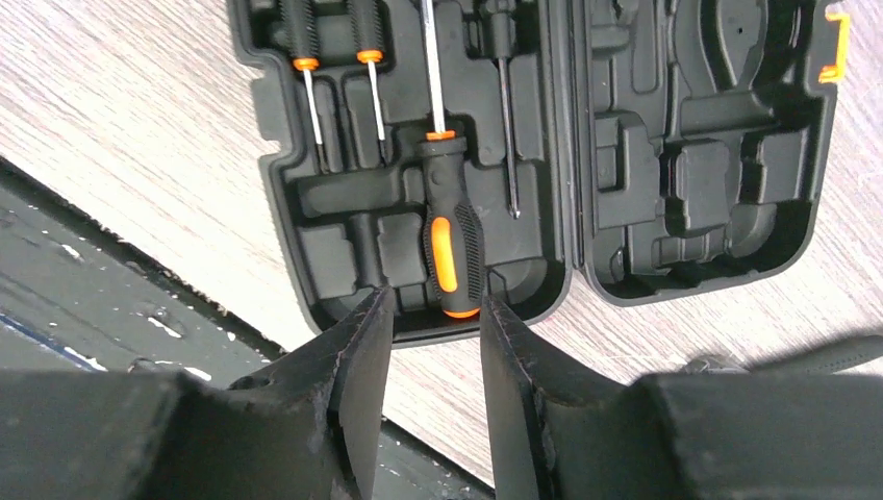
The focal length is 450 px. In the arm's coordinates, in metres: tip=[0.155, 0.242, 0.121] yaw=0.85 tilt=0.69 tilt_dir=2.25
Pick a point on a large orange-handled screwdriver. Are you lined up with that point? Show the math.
Large orange-handled screwdriver: pixel (452, 231)
Where the gripper would land if lowered straight down: (415, 251)
Offset right in the picture ≈ 0.019 m
Offset up in the picture ≈ 0.010 m
Picture right, in the arm's axes = (cos(yaw), sin(yaw)) = (cos(0.85), sin(0.85)) = (0.660, 0.751)
Picture up, in the arm's axes = (-sin(yaw), cos(yaw)) = (-0.751, 0.660)
Move = offset right × picture right + offset up × picture up = 0.019 × (0.660, 0.751) + 0.010 × (-0.751, 0.660) = (0.005, 0.021) m
New position = tip + move = (0.155, 0.242) + (0.005, 0.021) = (0.160, 0.263) m
Length of the move = √(0.005² + 0.021²) = 0.022 m
Lined up (within 0.02 m)? 0.022 ≥ 0.02, so no
